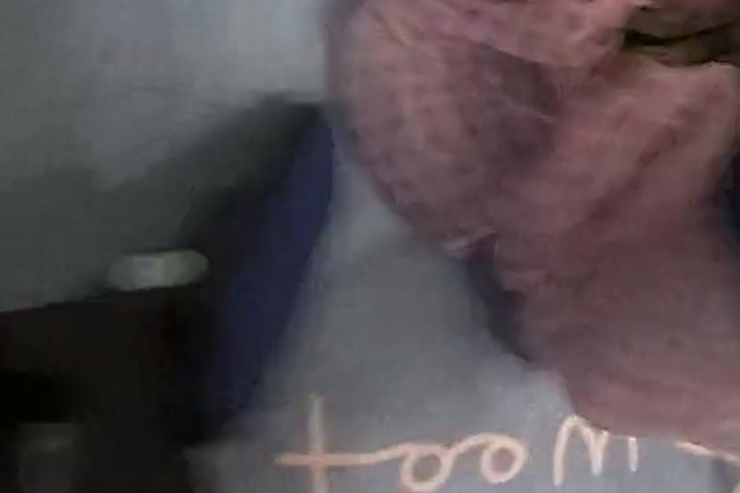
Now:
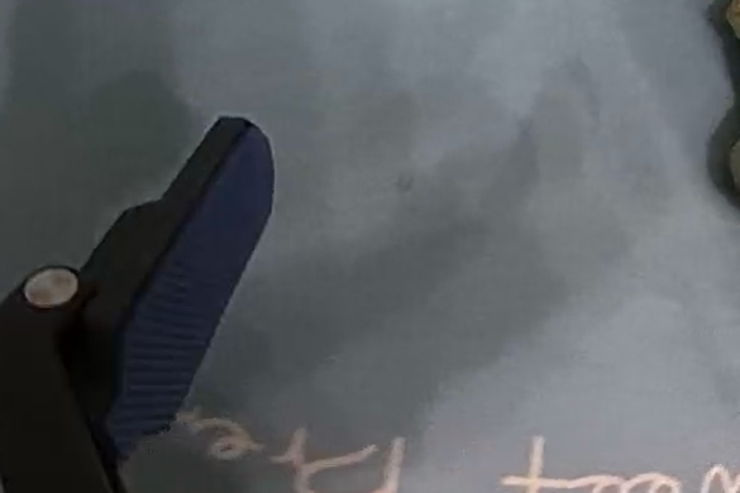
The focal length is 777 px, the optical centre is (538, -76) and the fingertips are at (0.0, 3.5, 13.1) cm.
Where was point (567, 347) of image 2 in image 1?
[349, 281]
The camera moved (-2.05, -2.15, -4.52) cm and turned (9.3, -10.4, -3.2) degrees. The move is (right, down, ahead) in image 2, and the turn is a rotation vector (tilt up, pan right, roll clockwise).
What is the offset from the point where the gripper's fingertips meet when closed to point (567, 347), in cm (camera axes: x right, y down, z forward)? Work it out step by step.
Same point in image 1: (349, 281)
Lens distortion: too large to triangulate
Estimated depth ≈ 15.2 cm
Right of the camera ≈ 0.6 cm
Down from the camera ≈ 9.3 cm
Offset = (right, down, depth) - fingertips = (0.6, 9.3, 15.2) - (0.0, 3.5, 13.1) = (0.6, 5.8, 2.1) cm
Is that point where the fingertips would close? no
